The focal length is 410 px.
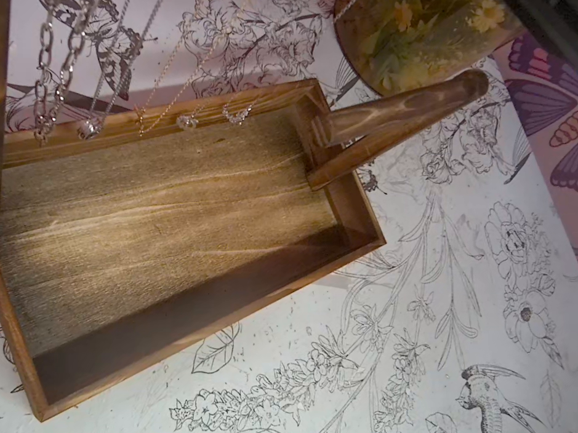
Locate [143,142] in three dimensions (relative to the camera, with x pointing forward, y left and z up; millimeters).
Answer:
(306, 113, 53)

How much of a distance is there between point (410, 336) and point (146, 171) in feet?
0.959

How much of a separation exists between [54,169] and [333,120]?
7.24 inches

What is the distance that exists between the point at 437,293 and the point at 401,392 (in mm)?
117

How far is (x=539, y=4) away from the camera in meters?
0.182

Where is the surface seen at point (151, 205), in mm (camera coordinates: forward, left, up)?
(296, 103, 8)

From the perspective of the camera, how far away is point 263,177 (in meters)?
0.370

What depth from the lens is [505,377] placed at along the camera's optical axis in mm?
500

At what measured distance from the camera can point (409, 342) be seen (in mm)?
425

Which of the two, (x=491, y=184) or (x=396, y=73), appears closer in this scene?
(x=396, y=73)

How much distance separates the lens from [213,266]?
0.312m

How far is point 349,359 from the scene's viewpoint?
373 mm

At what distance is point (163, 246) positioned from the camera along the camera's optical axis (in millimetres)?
291

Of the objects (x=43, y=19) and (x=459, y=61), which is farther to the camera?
(x=459, y=61)

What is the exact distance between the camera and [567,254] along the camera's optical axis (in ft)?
2.185

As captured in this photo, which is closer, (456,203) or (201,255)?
(201,255)

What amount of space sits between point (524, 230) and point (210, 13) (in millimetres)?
472

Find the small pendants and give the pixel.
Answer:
(185, 120)
